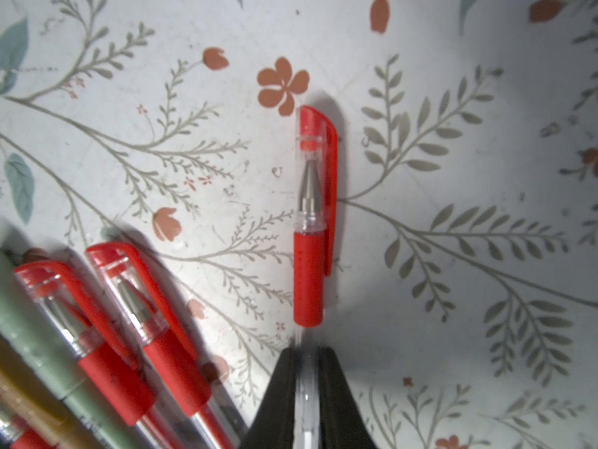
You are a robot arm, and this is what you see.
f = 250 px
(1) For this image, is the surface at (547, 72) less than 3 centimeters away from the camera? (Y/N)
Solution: N
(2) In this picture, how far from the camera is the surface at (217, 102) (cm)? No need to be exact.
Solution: about 8 centimeters
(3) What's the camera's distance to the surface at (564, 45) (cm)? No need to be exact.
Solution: about 7 centimeters
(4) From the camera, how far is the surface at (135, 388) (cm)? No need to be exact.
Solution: about 10 centimeters
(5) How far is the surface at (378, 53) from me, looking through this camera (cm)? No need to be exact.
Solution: about 8 centimeters
